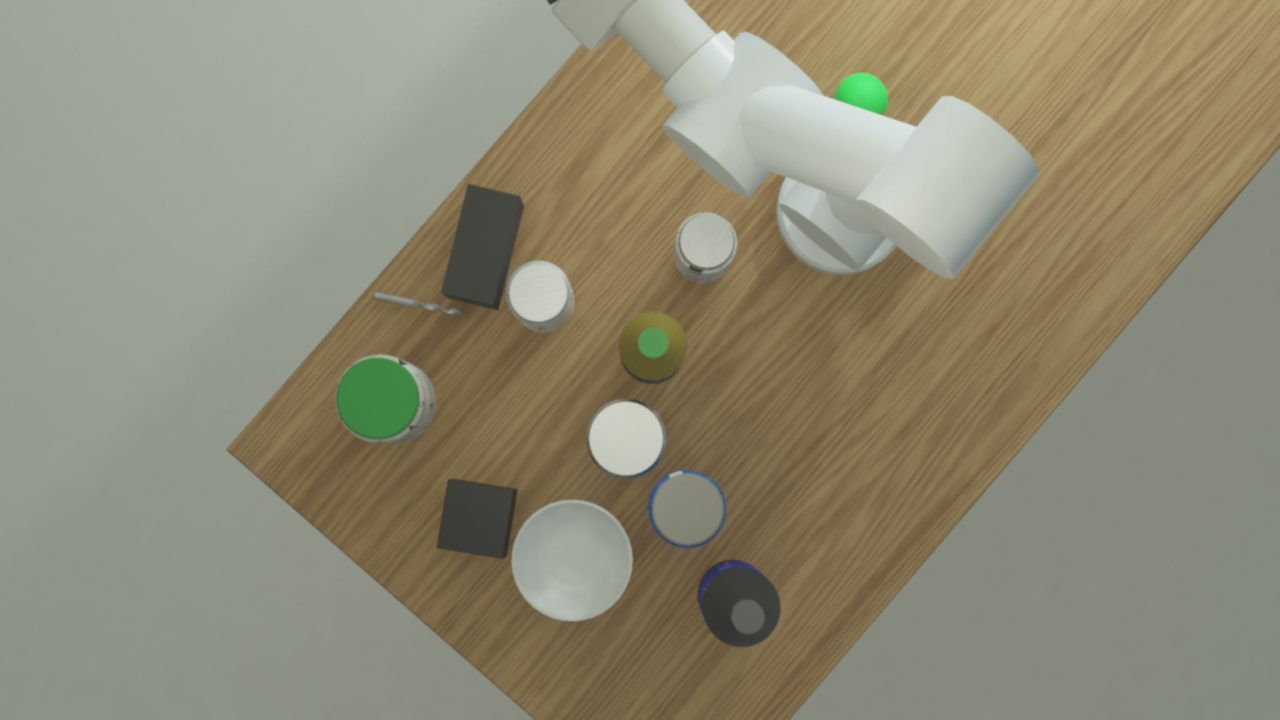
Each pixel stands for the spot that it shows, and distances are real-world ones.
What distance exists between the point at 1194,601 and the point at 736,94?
4.218 feet

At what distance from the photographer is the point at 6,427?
9.060ft

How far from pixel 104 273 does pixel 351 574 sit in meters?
0.54

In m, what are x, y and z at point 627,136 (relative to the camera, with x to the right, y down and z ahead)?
(-0.014, -0.241, 2.155)

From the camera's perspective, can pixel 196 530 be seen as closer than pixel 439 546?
No

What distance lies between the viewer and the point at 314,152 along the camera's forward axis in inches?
109.48

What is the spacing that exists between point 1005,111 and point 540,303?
55.5 cm

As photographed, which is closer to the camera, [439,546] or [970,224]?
[970,224]

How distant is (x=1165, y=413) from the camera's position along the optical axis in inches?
108.78

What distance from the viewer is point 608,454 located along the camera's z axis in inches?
82.78

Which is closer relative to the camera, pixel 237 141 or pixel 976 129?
pixel 976 129

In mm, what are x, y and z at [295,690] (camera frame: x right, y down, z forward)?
(-474, 454, 2744)

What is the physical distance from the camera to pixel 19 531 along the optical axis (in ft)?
9.04

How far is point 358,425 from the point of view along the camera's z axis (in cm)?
199.0

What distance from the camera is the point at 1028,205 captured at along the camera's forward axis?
2.15 m

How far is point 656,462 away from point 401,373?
0.29 metres

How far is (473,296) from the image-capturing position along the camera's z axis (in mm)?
2067

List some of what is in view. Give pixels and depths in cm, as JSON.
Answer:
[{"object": "jar", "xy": [704, 247], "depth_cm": 201.5}, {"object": "bottle", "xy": [738, 603], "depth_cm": 183.6}]
